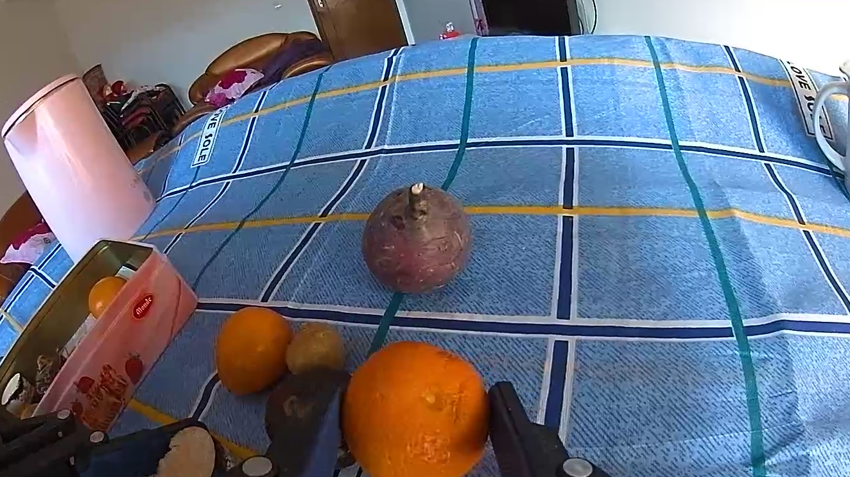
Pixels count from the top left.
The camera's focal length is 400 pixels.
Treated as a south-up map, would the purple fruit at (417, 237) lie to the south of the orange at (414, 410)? yes
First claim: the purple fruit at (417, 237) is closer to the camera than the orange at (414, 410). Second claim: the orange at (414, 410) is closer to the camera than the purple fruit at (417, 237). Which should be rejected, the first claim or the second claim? the first claim
